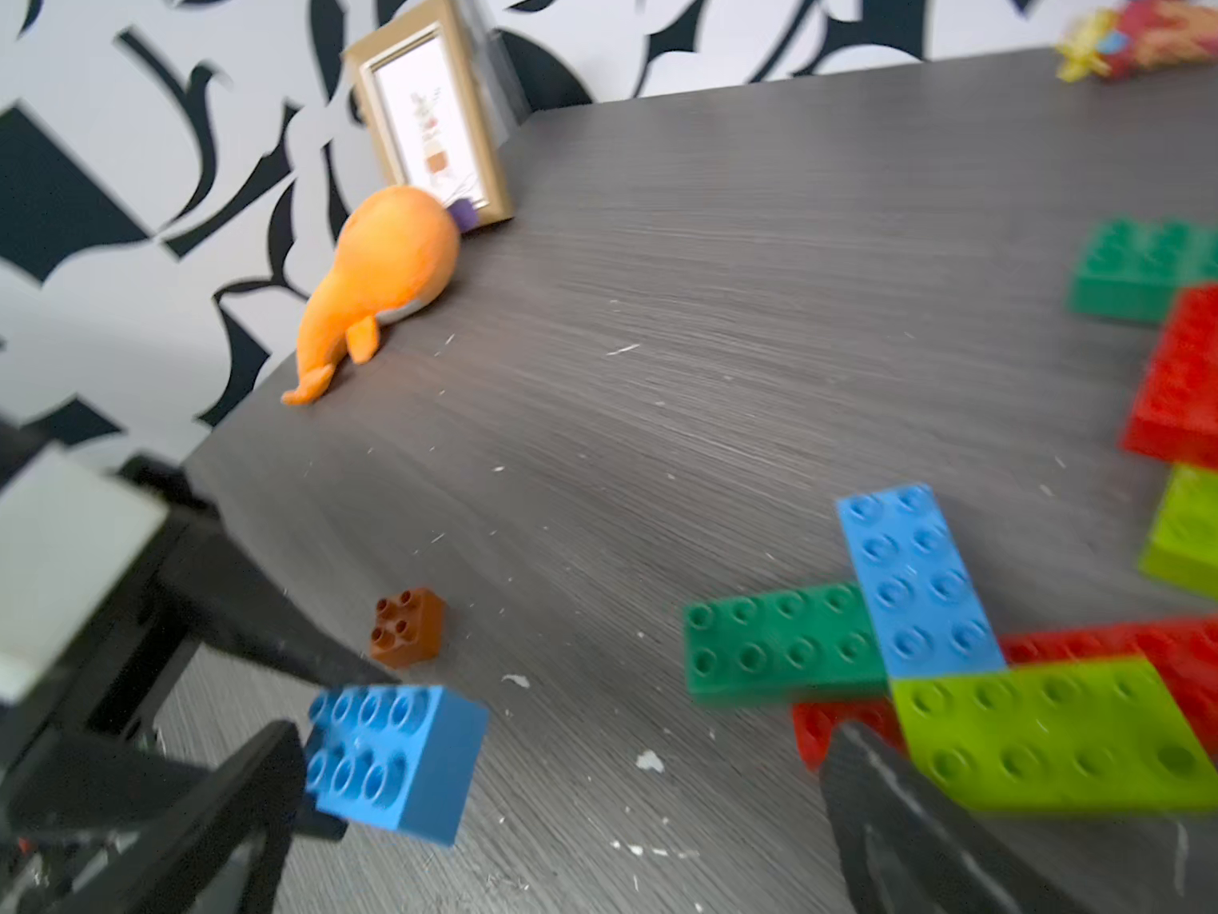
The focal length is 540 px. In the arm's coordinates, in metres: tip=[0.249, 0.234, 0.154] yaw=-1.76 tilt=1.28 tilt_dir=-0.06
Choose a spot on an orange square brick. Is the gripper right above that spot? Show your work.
Orange square brick: at (406, 636)
Going straight down, the gripper lands at: (739, 880)
Offset right in the image ≈ -0.149 m
Offset up in the image ≈ 0.101 m
Image right, in the arm's axes = (cos(yaw), sin(yaw)) = (cos(-1.76), sin(-1.76)) = (-0.188, -0.982)
Image up, in the arm's axes = (-sin(yaw), cos(yaw)) = (0.982, -0.188)
Move = offset right * image right + offset up * image up = -0.149 * (-0.188, -0.982) + 0.101 * (0.982, -0.188) = (0.127, 0.127) m
Target = tip + move = (0.249, 0.234) + (0.127, 0.127) = (0.376, 0.361) m
Length of the move = sqrt(0.127^2 + 0.127^2) = 0.180 m
Lined up (within 0.02 m)? 0.180 >= 0.02, so no
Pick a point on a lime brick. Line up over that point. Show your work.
Lime brick: at (1072, 736)
Going straight down, the gripper lands at: (739, 880)
Offset right in the image ≈ 0.100 m
Offset up in the image ≈ 0.018 m
Image right, in the arm's axes = (cos(yaw), sin(yaw)) = (cos(-1.76), sin(-1.76)) = (-0.188, -0.982)
Image up, in the arm's axes = (-sin(yaw), cos(yaw)) = (0.982, -0.188)
Move = offset right * image right + offset up * image up = 0.100 * (-0.188, -0.982) + 0.018 * (0.982, -0.188) = (-0.001, -0.102) m
Target = tip + move = (0.249, 0.234) + (-0.001, -0.102) = (0.248, 0.132) m
Length of the move = sqrt((-0.001)^2 + (-0.102)^2) = 0.102 m
Lined up already (within 0.02 m)? 0.102 >= 0.02, so no
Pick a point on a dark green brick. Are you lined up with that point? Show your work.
Dark green brick: at (779, 645)
Going straight down, the gripper lands at: (739, 880)
Offset right in the image ≈ 0.033 m
Offset up in the image ≈ 0.054 m
Image right, in the arm's axes = (cos(yaw), sin(yaw)) = (cos(-1.76), sin(-1.76)) = (-0.188, -0.982)
Image up, in the arm's axes = (-sin(yaw), cos(yaw)) = (0.982, -0.188)
Move = offset right * image right + offset up * image up = 0.033 * (-0.188, -0.982) + 0.054 * (0.982, -0.188) = (0.047, -0.043) m
Target = tip + move = (0.249, 0.234) + (0.047, -0.043) = (0.296, 0.191) m
Length of the move = sqrt(0.047^2 + (-0.043)^2) = 0.064 m
Lined up (within 0.02 m)? 0.064 >= 0.02, so no
